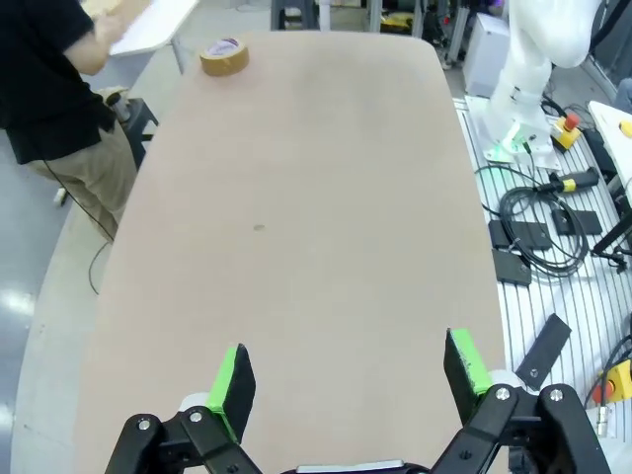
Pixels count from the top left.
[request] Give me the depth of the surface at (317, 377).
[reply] 42.9 centimeters.
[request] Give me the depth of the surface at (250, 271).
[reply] 50.0 centimeters.
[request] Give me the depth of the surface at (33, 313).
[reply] 137.1 centimeters.
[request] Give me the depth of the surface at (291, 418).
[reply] 40.4 centimeters.
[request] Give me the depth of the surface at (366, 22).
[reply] 246.2 centimeters.
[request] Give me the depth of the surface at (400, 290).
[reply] 48.1 centimeters.
